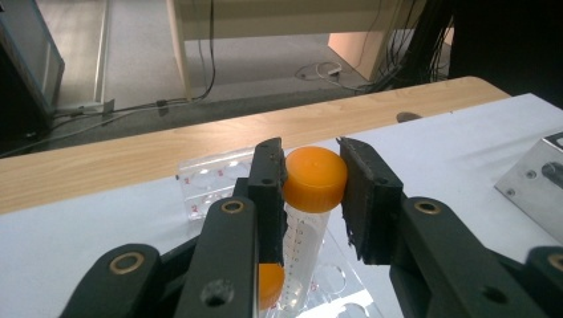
Measured in 3D, the distance from the point at x=357, y=208 to the point at x=86, y=164 is 337 millimeters.
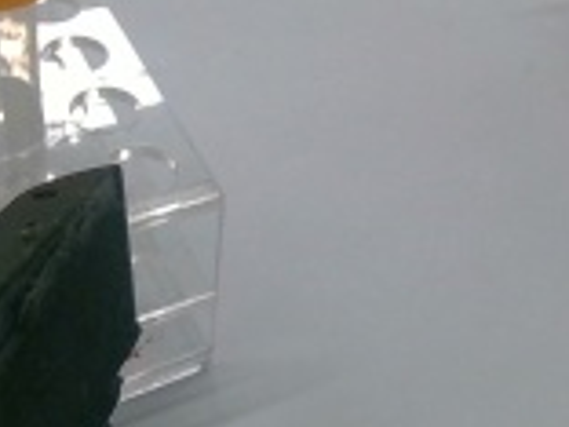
Measured in 3D, the distance from the point at x=457, y=60 to the point at x=114, y=308 is 300 millimeters.
